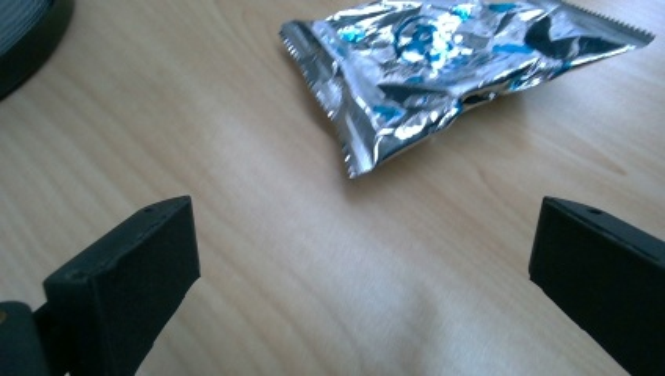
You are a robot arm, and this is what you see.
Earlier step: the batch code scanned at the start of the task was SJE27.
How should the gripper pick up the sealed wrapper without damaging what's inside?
Close the fingers gently around it and lift slowly, so the contents aren't crushed.

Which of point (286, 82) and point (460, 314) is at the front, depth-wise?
point (460, 314)

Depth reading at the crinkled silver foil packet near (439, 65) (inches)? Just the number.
6.5

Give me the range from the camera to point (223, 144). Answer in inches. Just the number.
6.6

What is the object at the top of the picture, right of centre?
A shiny silver foil packet

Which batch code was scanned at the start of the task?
SJE27

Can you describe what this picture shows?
Two black gripper fingers reach over a light wood-grain surface towards a crinkled silver packet with blue markings, with part of a dark round object in the top left corner.

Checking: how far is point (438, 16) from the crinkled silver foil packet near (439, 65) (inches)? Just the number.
1.3

